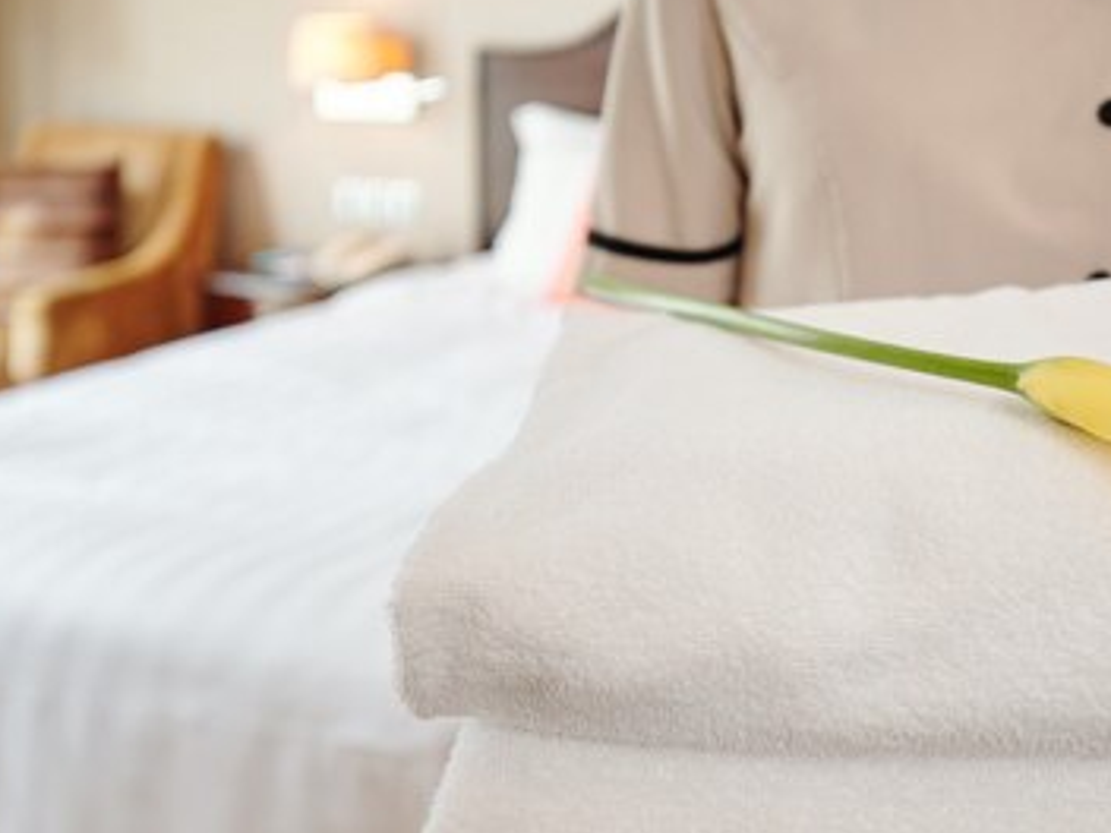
The camera sees the white pillow at a depth of 3.54 m.
